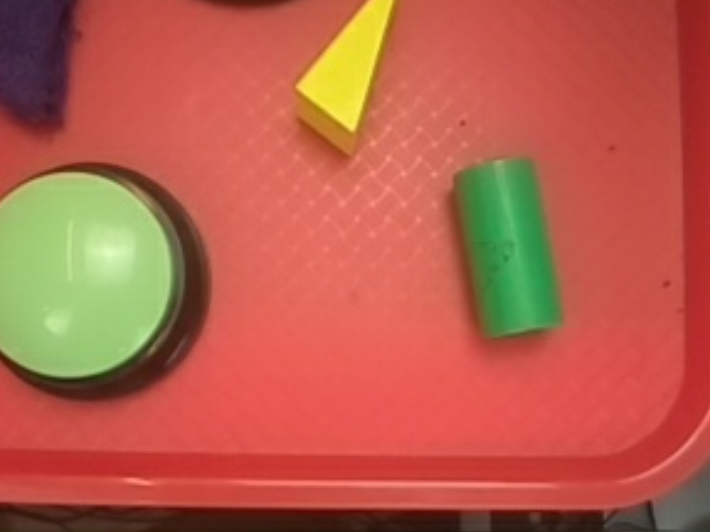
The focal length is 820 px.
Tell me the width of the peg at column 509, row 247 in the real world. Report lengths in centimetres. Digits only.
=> 3.0
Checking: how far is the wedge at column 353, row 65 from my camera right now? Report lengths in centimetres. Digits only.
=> 27.9
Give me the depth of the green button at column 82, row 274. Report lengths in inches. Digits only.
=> 10.6
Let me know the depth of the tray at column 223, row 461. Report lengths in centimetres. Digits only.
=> 30.1
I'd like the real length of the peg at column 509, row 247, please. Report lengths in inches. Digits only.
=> 2.4
